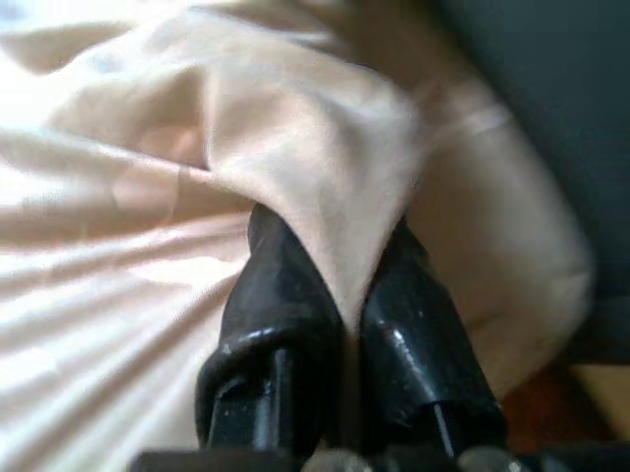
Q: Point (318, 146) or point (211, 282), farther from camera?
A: point (211, 282)
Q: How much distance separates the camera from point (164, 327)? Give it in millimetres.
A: 96
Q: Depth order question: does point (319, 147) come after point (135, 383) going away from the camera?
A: no
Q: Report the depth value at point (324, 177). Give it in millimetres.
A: 66
